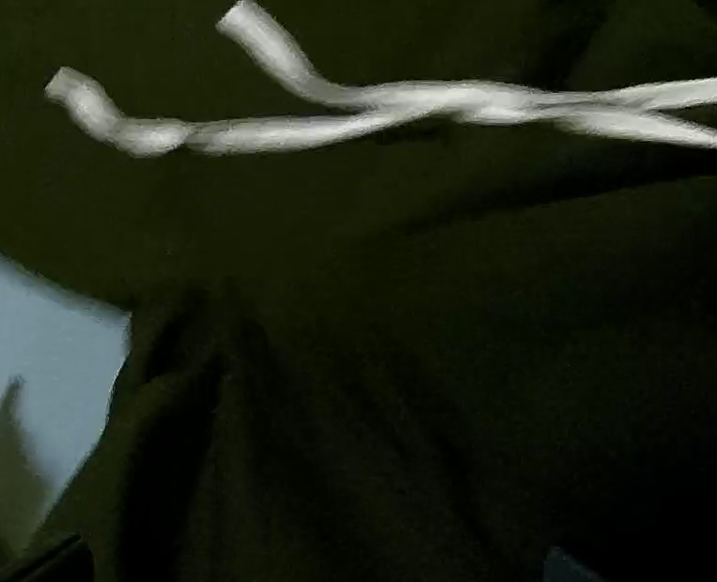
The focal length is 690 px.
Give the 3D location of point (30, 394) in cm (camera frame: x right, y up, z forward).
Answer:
(-14.1, -4.2, 27.3)

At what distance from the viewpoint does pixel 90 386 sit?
26.3cm

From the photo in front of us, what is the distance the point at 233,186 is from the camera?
0.904ft

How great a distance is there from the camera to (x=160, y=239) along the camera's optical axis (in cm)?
27.8

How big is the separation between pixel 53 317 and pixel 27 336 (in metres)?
0.02

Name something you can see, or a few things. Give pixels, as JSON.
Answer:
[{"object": "drawstring", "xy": [440, 109]}, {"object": "trousers", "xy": [440, 299]}]

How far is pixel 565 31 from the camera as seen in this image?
243 mm

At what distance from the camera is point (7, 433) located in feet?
0.88

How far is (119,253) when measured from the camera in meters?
0.28

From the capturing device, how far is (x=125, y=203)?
29.6 cm

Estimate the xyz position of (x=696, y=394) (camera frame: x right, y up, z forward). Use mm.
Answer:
(82, -23, 152)

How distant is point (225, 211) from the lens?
0.27 m
